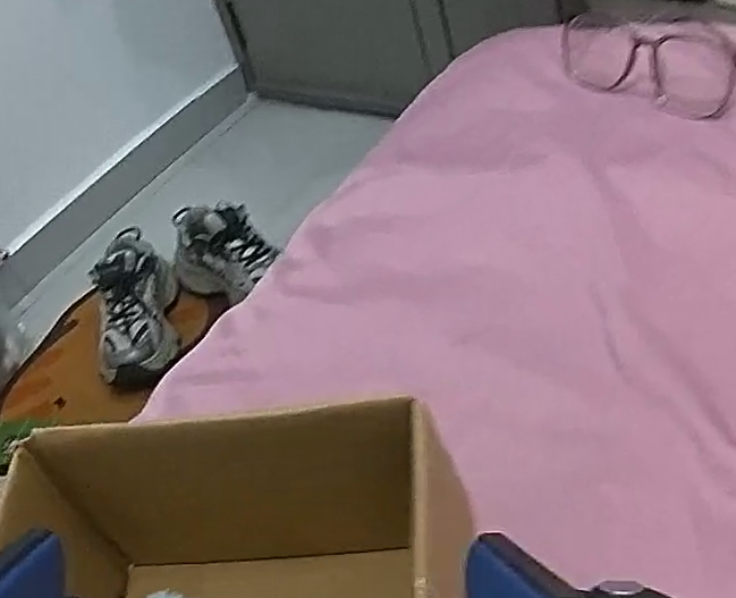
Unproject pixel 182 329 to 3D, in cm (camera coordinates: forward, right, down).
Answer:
(120.2, -26.8, 4.3)

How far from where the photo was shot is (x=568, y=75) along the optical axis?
0.56m

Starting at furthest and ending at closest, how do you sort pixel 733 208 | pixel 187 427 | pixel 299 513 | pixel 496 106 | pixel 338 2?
pixel 338 2 > pixel 496 106 > pixel 733 208 > pixel 299 513 > pixel 187 427

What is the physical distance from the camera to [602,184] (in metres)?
0.46

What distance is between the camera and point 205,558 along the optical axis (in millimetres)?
346

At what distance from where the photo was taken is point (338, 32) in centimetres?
148.5

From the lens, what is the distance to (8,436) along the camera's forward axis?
1.11 metres

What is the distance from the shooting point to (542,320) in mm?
409

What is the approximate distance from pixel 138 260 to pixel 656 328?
2.931ft

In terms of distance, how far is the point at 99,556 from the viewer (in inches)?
13.06

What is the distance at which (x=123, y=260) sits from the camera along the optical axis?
1137 mm

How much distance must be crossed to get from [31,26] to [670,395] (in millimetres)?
1249

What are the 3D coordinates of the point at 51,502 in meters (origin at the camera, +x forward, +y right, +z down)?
(0.306, -0.122, 0.079)

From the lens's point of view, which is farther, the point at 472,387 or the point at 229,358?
the point at 229,358

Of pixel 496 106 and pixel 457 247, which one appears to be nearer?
pixel 457 247

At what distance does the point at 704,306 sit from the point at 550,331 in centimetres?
7.8

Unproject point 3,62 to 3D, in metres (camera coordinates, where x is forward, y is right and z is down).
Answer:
(1.255, -0.584, -0.394)

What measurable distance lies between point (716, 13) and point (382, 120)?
919mm

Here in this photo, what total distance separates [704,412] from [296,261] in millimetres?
248

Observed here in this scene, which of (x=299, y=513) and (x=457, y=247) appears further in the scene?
(x=457, y=247)

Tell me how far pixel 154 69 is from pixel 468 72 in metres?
1.06

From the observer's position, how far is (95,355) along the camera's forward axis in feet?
3.94

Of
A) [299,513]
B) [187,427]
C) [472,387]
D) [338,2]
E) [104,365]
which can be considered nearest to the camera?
[187,427]
